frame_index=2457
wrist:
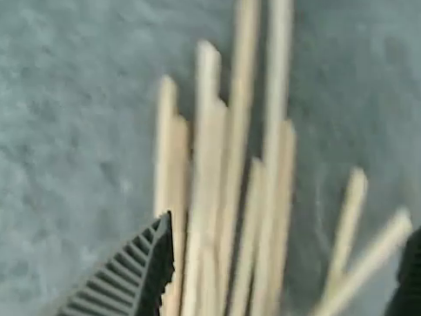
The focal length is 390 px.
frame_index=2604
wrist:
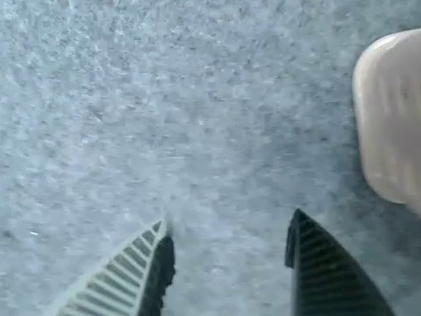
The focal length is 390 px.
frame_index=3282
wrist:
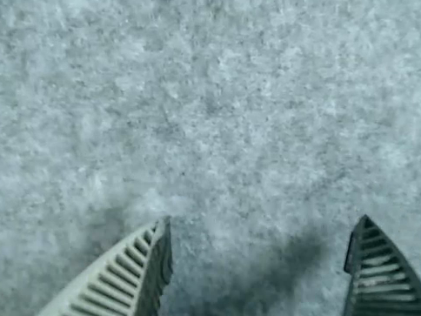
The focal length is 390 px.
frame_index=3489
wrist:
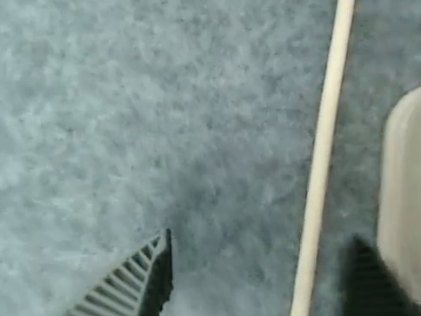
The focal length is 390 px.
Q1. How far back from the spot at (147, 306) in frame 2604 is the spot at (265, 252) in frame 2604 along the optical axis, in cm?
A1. 8.8 cm.

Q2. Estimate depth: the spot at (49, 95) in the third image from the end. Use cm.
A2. It's roughly 17.0 cm from the lens.

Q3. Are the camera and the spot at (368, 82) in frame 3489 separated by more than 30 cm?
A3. nope

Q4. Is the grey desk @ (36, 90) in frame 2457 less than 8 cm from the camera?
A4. nope

